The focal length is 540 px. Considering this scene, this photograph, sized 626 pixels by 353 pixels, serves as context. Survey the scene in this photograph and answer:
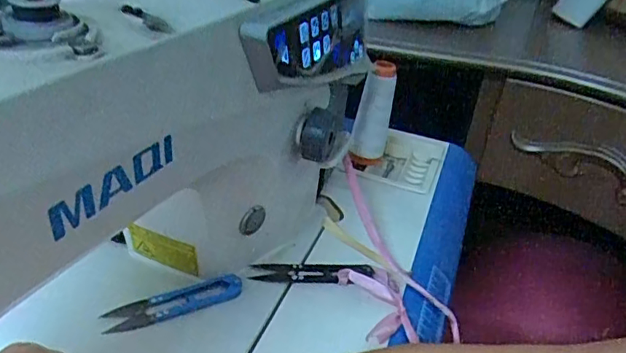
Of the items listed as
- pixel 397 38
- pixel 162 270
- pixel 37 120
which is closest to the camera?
pixel 37 120

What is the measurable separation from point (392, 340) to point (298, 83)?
0.20 meters

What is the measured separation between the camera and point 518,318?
89.4 centimetres

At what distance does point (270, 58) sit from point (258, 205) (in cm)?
11.9

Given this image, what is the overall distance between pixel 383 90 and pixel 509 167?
1.222ft

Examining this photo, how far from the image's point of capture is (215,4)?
333 mm

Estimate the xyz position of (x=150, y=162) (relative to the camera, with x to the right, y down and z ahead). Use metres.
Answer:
(-0.078, -0.007, 0.259)

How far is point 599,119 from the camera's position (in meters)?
0.73

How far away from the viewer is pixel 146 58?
249mm

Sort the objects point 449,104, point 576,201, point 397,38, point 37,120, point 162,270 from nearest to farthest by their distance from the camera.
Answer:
1. point 37,120
2. point 162,270
3. point 397,38
4. point 576,201
5. point 449,104

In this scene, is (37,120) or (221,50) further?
(221,50)

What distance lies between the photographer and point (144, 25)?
256mm

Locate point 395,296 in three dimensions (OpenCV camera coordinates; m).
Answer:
(0.065, 0.095, 0.427)

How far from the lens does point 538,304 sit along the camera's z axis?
87.7 cm

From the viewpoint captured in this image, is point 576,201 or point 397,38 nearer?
point 397,38

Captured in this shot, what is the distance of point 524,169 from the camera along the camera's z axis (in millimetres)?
830

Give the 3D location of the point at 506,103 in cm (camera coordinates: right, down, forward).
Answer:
(31.3, -11.8, 87.5)

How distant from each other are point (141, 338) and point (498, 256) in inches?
26.23

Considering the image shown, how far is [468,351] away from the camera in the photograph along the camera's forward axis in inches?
12.97

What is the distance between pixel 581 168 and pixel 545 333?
287mm

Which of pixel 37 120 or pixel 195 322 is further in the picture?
pixel 195 322

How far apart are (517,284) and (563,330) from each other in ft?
0.32

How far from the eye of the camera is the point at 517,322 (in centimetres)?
89.4
